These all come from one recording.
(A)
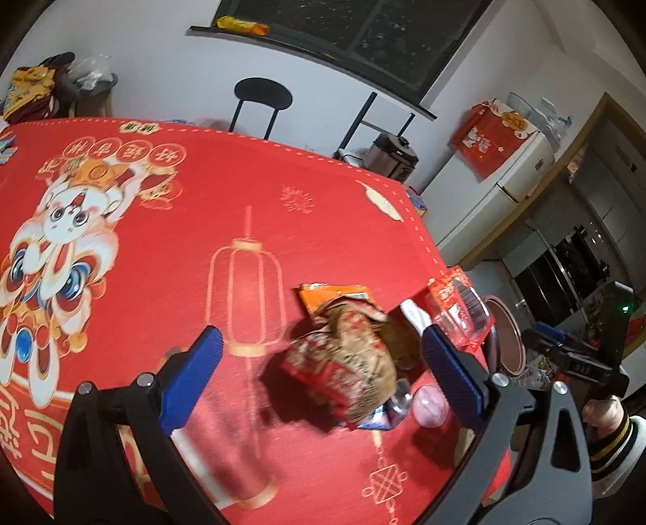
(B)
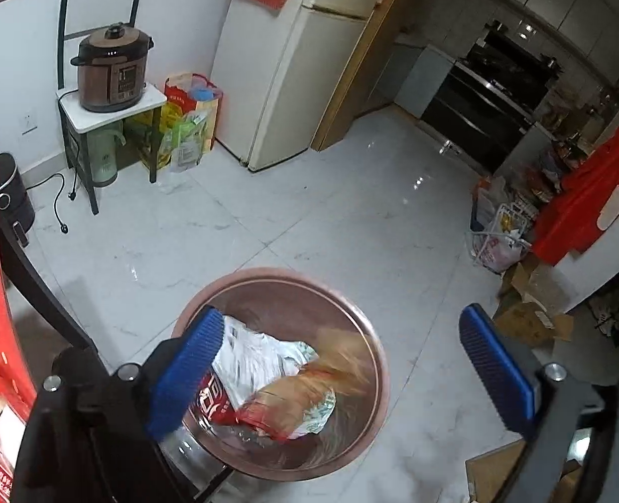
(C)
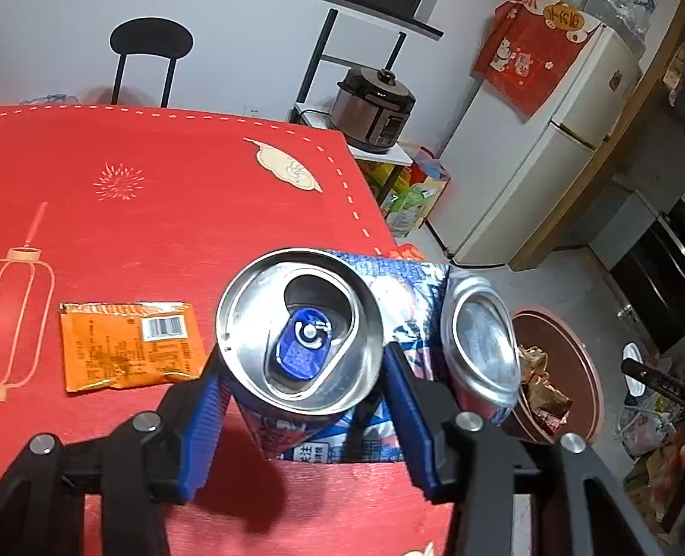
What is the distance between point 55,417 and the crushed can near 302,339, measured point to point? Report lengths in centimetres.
Around 23.0 cm, point to point.
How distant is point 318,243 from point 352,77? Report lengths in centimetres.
Close to 98.5 cm.
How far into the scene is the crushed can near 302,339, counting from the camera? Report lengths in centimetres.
Depth: 10.3 cm.
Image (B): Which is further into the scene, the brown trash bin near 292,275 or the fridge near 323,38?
I think the fridge.
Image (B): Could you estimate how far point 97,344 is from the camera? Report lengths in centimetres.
I'd say 81.5 cm.
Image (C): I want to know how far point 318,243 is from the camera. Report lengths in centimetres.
Its depth is about 41.3 cm.
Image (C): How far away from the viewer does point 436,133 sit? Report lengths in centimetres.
It's 182.5 cm away.
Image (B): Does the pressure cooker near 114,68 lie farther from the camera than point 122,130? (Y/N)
N
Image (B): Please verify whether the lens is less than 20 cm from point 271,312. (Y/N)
N
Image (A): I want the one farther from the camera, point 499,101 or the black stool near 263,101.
Point 499,101 sits farther back.
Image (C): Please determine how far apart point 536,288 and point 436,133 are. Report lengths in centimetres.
Straight line: 108.5 cm.
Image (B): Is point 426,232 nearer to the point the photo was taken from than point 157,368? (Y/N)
N
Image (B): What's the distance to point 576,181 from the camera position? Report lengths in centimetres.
It's 109.9 cm away.
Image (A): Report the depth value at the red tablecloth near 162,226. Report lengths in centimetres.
Roughly 27.7 cm from the viewpoint.
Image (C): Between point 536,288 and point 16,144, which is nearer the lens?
Going with point 16,144.
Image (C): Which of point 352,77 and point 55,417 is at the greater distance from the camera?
Point 352,77 sits farther back.
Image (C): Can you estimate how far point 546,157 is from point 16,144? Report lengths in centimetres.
Best guess: 165.5 cm.
